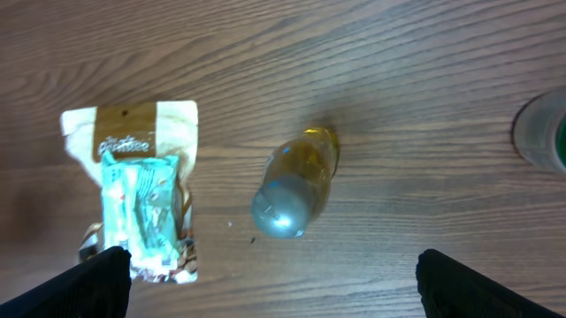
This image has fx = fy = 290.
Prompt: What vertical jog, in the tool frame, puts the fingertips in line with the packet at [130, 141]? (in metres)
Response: down 0.039

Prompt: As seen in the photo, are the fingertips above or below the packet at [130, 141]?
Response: below

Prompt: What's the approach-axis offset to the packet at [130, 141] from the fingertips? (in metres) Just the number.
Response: 0.210

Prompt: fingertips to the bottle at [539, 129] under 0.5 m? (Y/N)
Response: Y

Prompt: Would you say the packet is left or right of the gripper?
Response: left

